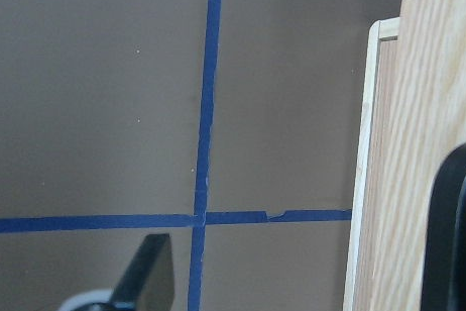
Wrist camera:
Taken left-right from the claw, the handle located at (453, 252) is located 39 mm to the right.
